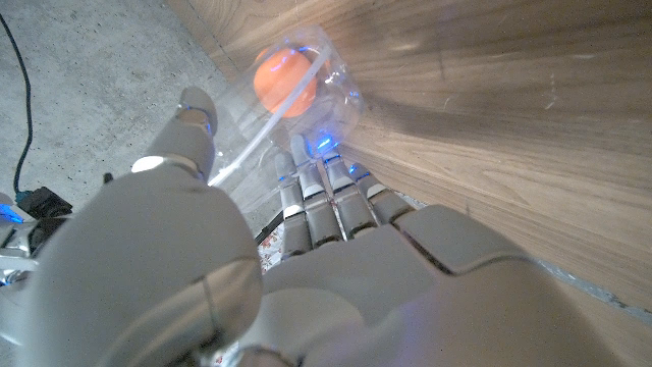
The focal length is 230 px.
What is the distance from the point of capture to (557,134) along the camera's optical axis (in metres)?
0.127

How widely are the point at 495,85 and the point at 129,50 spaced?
0.849m

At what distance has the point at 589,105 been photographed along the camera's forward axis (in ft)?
0.356

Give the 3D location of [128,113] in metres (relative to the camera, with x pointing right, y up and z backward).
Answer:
(-0.557, 0.200, -0.662)

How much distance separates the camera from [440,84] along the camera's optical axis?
0.525 feet

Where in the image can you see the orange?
(285,83)

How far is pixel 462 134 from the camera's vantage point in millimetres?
177

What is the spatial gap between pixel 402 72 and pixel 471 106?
5.5cm

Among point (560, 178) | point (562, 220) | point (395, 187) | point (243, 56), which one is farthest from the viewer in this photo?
point (243, 56)

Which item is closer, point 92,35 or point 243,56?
point 243,56

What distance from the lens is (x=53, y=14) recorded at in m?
0.545

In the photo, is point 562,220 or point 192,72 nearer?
point 562,220

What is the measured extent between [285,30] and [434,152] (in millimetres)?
209

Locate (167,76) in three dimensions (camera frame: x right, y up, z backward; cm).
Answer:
(-46.0, 30.8, -68.3)

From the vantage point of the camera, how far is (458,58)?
0.138 m

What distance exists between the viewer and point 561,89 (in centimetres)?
11.2

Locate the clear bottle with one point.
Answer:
[326, 102]

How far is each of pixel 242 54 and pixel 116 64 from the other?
0.443 m

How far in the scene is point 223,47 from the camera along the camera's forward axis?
52.3cm
